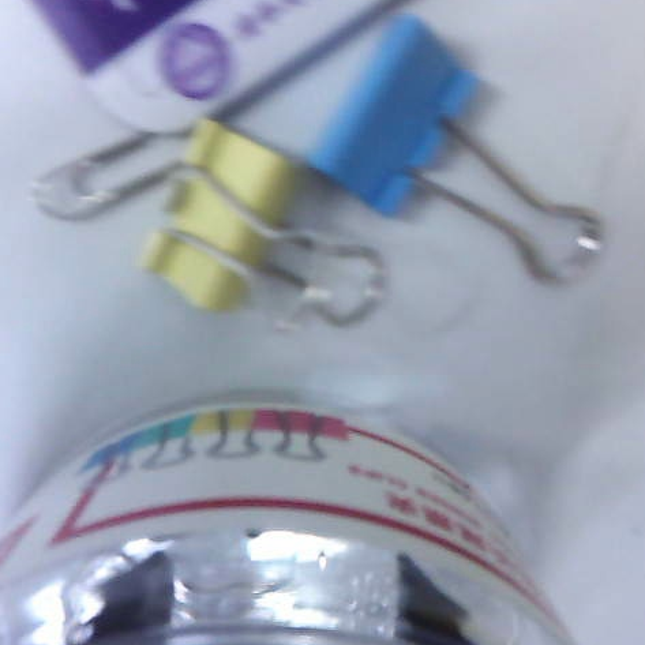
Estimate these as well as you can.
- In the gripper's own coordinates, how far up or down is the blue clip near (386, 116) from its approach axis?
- Up: 5.8 centimeters
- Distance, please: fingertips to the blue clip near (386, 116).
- Approx. 7.0 centimeters
